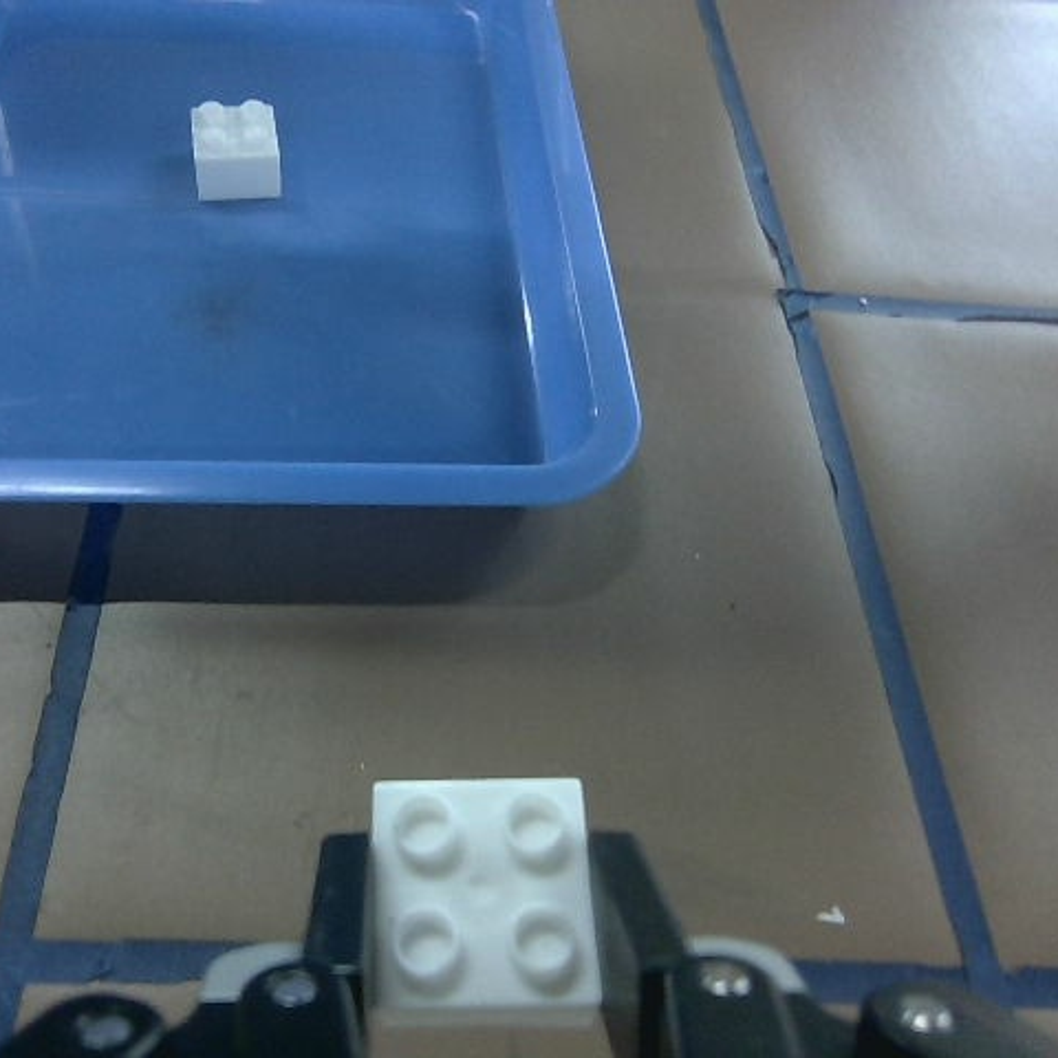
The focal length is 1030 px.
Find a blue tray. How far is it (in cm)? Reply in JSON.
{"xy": [18, 314], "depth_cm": 35.8}
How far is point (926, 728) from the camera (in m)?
0.29
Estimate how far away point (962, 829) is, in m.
0.27
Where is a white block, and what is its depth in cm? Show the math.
Position in the image: (234, 137)
Opposite edges: (233, 107), (238, 200)
Apparent size = √((238 - 233)² + (200 - 107)²) = 93 px
Physical size ≈ 3.7 cm
Depth = focal length × physical size / apparent size = 1030 × 3.7 / 93 = 41.0 cm
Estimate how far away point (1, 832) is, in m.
0.26
